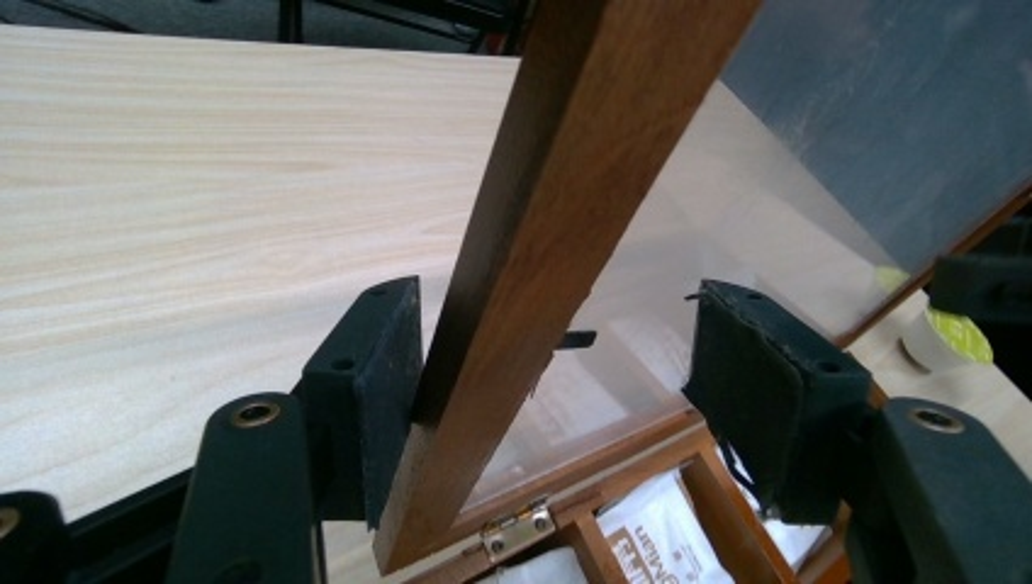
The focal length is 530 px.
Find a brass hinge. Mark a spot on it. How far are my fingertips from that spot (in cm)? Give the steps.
Where the fingertips would meet: pixel (560, 327), depth: about 11.4 cm
Brass hinge: pixel (517, 529), depth: about 16.3 cm
Ahead = object depth - fingertip depth = 16.3 - 11.4 = 4.9 cm
Right of the fingertips: about -0.9 cm
Down from the fingertips: about 6.6 cm
Distance = sqrt(ahead^2 + right^2 + down^2) = sqrt(4.9^2 + (-0.9)^2 + 6.6^2) = 8.3 cm
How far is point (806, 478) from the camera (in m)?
0.073
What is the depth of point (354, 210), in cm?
28.1
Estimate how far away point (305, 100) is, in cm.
31.7
